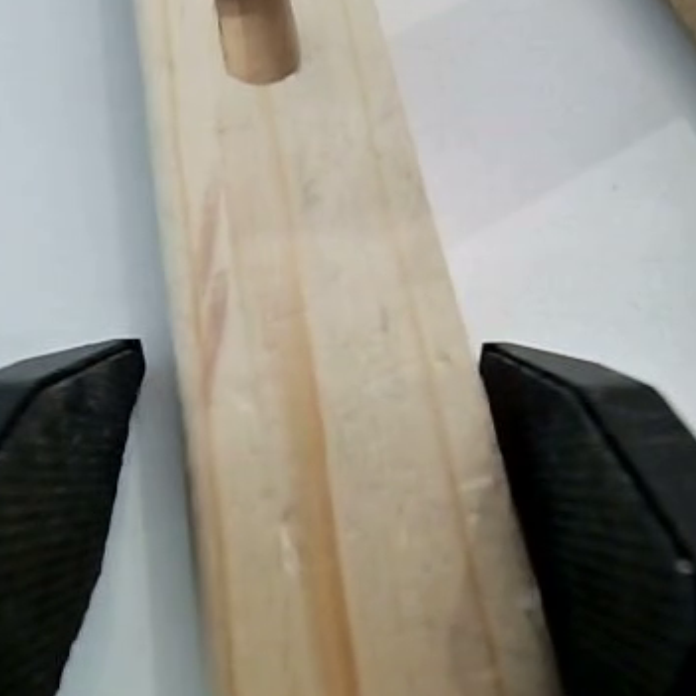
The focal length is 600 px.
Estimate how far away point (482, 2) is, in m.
0.133
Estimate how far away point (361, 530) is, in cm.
7.4
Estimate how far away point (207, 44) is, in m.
0.099
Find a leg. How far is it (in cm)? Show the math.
Location: (286, 234)
Edges: (170, 303), (445, 259)
Span in the image = sqrt((445 - 170)^2 + (303 - 259)^2) = 278 px
True span: about 4.0 cm
Distance from the camera = focal length * true span / span in the image = 600 * 4.0 / 278 = 8.6 cm
